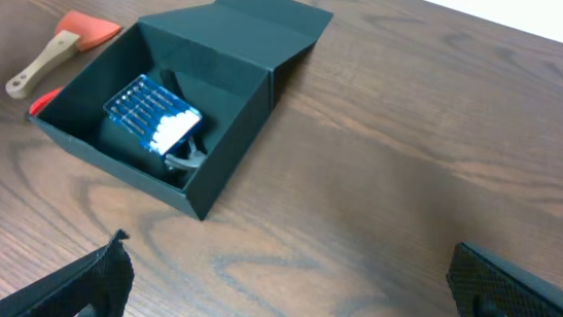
Estimate depth: the point at 483,232. (Unit: centimeters)
About 39 centimetres.

Could you work out the distance between the point at 483,232 and the point at 504,66, in centimeters?
Looks like 30 centimetres.

which one is more distant the point at 106,133 or the point at 504,66
The point at 504,66 is farther.

What's the depth to the point at 0,223, in centimeters?
Estimated at 38 centimetres.

How far is the point at 559,59 located from the point at 0,223, in centimeters?
Roughly 83 centimetres in a straight line.

